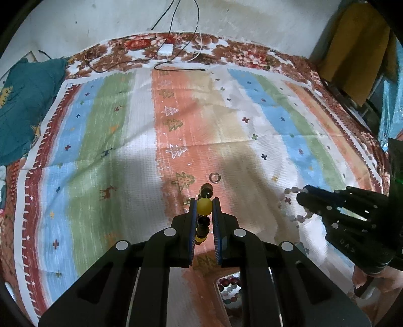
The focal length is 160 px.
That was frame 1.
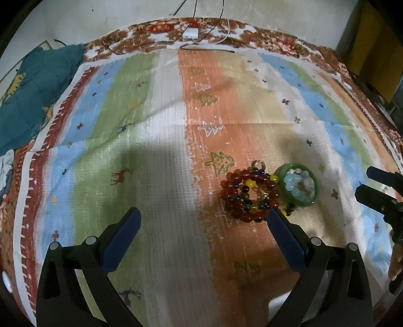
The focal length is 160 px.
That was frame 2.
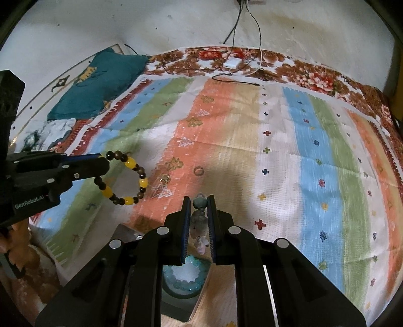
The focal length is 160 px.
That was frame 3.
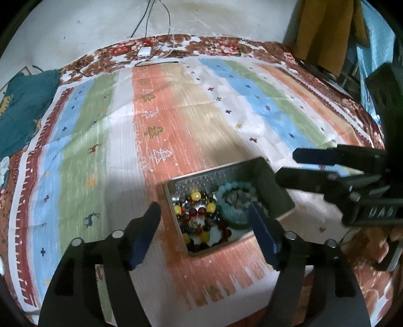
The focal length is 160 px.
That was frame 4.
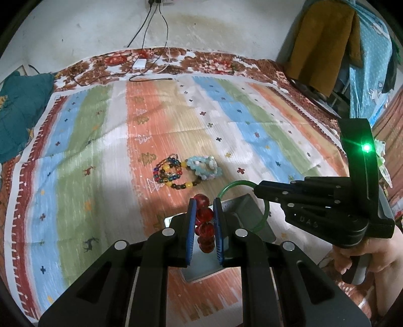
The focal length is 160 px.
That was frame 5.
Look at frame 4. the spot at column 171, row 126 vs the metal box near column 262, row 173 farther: spot at column 171, row 126
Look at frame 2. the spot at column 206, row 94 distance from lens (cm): 27.8
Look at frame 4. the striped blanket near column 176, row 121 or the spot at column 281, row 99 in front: striped blanket near column 176, row 121
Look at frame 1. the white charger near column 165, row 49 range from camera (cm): 57.4
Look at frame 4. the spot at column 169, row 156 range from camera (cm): 27.9
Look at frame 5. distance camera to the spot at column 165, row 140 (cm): 36.8
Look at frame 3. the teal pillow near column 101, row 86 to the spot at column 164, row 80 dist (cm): 31.5
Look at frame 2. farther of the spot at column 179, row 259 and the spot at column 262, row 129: spot at column 262, row 129
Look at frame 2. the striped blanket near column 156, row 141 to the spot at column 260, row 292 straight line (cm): 25.8
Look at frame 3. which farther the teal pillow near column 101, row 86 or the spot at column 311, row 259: teal pillow near column 101, row 86
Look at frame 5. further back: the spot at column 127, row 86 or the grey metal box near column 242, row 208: spot at column 127, row 86
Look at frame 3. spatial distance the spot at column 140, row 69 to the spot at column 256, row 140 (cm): 79.0
